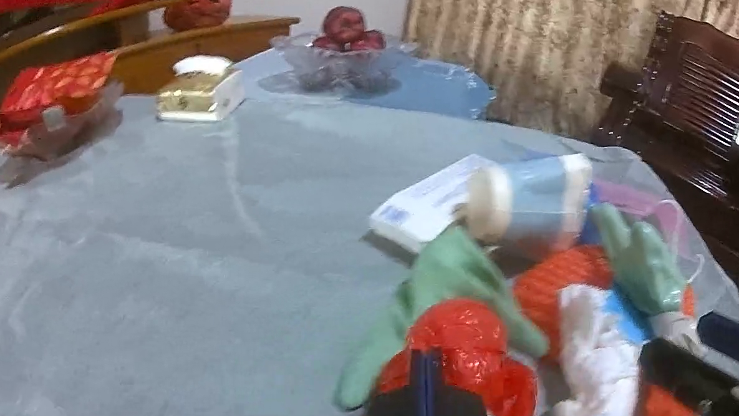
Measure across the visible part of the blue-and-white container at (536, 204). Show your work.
True size: about 9.7 cm
Edges: (455, 219), (589, 201)
Apparent size = sqrt((589 - 455)^2 + (219 - 201)^2) = 135 px
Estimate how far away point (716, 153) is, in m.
1.31
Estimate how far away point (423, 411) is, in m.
0.09
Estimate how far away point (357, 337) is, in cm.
21.7
